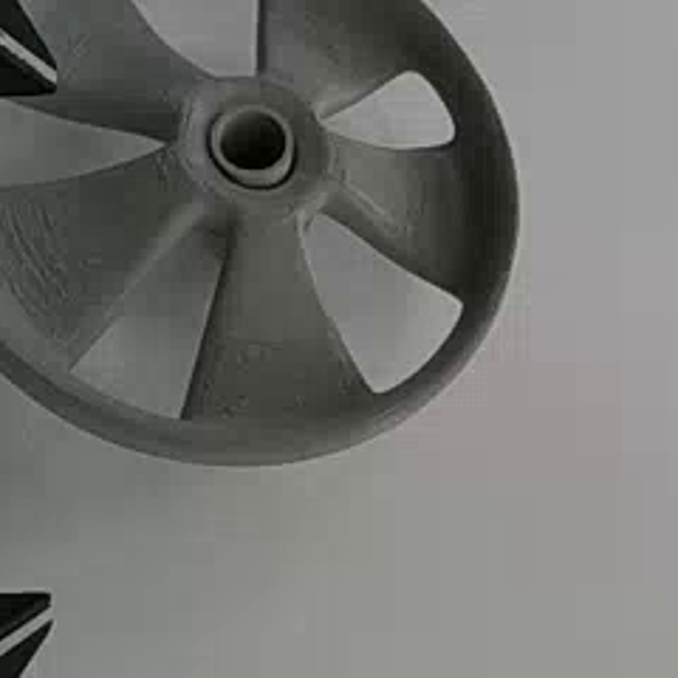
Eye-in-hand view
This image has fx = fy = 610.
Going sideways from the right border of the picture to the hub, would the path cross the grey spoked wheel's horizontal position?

No

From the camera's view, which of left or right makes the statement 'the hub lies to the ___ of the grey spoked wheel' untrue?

Left

